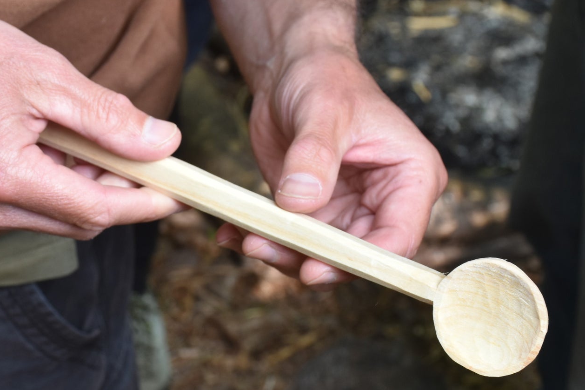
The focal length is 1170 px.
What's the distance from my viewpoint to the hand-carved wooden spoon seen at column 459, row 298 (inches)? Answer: 19.7 in
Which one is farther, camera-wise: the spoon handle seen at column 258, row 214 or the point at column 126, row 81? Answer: The point at column 126, row 81
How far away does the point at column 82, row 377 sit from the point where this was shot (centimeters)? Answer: 62.0 cm
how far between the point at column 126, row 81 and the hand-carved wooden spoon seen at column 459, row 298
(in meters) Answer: 0.200 m
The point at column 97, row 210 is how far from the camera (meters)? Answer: 0.503 m
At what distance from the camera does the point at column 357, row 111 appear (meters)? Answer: 0.541 m
